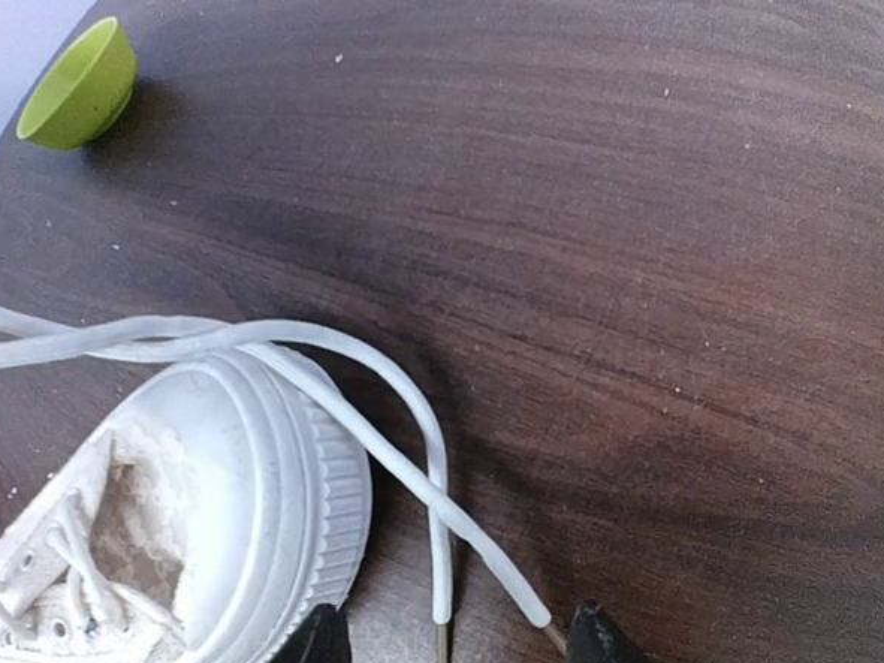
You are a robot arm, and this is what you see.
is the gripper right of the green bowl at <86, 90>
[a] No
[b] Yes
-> b
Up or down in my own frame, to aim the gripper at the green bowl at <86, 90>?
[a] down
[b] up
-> b
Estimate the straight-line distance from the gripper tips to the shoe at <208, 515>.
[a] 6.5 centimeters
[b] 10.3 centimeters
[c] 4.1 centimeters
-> a
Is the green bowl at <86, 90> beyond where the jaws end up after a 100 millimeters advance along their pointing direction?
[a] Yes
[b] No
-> a
